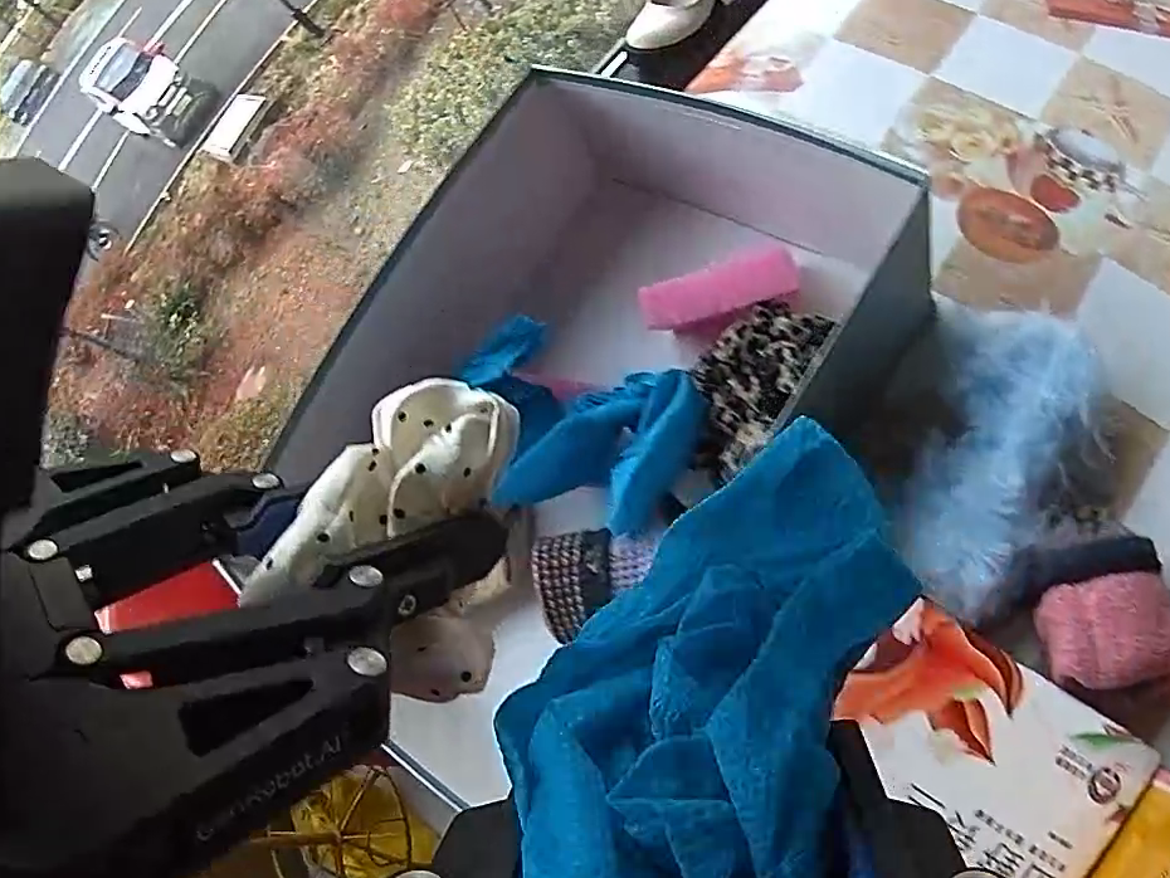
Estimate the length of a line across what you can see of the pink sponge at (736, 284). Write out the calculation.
True span ≈ 7.0 cm
Edges: (643, 315), (795, 265)
Span in pixels = √((795 - 643)² + (315 - 265)²) = 160 px
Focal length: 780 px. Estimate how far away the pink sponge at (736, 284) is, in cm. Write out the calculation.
Depth = focal length × true span / span in pixels = 780 × 7.0 / 160 = 34.1 cm
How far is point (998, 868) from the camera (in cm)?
23.0
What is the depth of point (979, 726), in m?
0.243
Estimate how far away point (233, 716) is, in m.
0.112
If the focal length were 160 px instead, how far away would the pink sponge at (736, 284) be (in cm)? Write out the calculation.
Depth = focal length × true span / span in pixels = 160 × 7.0 / 160 = 7.0 cm
